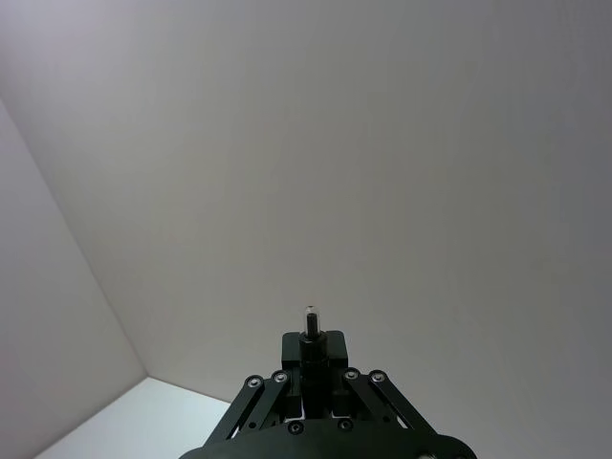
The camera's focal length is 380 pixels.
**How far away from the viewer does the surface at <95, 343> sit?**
That's 745 millimetres.

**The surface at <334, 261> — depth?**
I'd say 353 millimetres.

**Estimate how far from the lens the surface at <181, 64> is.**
I'd estimate 367 millimetres.

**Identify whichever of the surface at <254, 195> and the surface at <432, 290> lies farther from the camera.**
That's the surface at <254, 195>.

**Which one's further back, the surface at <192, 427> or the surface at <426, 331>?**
The surface at <192, 427> is farther.

